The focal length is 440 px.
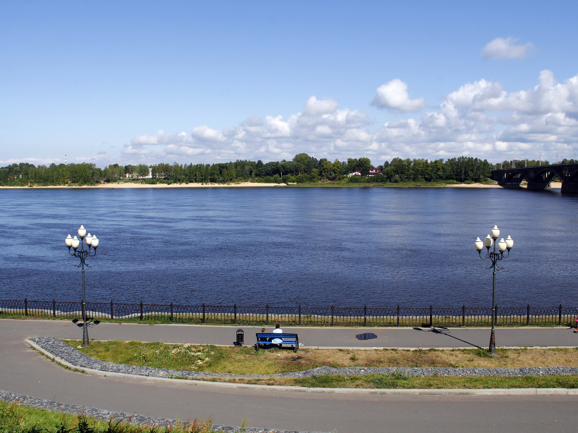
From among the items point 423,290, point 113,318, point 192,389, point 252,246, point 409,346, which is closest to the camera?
point 192,389

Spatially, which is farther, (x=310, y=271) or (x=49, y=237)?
(x=49, y=237)

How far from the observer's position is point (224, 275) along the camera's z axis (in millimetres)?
44901

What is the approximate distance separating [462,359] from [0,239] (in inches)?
2859

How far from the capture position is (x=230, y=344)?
20.6m

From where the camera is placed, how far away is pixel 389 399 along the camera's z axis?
49.4 ft

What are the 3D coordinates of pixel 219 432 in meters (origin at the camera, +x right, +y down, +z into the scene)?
(-1.94, 6.03, 12.42)

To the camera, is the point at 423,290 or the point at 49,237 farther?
the point at 49,237

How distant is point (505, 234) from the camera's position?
7073 centimetres

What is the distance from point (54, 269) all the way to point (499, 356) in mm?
45592

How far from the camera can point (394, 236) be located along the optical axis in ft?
234

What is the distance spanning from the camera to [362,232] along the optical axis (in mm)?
75650

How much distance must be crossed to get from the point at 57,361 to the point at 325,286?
84.4 ft

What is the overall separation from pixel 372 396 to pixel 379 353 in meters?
4.38

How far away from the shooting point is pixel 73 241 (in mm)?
22364

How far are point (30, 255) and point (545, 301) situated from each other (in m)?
57.1

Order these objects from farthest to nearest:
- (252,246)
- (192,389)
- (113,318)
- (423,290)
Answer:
(252,246) > (423,290) > (113,318) > (192,389)

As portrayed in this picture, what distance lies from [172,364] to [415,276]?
31617mm

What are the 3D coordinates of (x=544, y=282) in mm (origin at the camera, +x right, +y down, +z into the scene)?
(24658, 6349, 42515)

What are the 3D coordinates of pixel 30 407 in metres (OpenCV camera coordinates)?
(-7.90, 5.84, 13.67)

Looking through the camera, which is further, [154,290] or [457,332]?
[154,290]

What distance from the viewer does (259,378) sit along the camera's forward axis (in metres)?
16.6

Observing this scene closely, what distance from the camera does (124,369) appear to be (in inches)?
673
